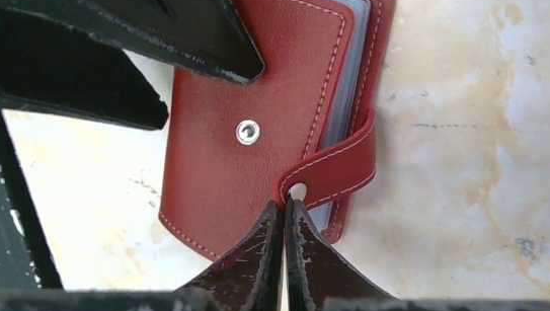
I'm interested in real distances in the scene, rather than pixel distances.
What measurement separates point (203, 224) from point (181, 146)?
0.104ft

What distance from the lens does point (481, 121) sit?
0.150 m

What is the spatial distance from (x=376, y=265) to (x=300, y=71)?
92mm

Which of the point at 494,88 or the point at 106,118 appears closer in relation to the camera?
the point at 494,88

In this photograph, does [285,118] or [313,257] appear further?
[285,118]

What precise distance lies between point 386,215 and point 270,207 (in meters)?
0.062

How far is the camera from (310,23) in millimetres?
140

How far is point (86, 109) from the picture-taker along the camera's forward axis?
6.69 inches

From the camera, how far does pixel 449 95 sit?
152 mm

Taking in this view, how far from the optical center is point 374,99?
164mm

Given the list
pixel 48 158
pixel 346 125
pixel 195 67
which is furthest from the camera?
pixel 48 158

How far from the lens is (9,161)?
0.272 m

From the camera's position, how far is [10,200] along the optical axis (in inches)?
11.03

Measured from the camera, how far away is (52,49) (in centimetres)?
16.6

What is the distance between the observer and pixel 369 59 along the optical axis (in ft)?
0.506

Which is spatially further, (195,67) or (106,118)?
(106,118)

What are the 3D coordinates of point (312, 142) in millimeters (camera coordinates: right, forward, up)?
(13, 148, 4)

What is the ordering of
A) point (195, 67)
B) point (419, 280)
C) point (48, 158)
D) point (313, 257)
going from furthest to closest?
point (48, 158) → point (419, 280) → point (195, 67) → point (313, 257)

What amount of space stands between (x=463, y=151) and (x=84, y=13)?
0.129m

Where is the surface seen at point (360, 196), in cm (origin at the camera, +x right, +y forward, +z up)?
(3.5, 17.9, -1.7)

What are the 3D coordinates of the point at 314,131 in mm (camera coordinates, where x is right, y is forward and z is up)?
(13, 147, 8)

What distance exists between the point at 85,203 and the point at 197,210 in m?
0.109

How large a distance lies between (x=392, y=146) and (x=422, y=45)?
3.9cm
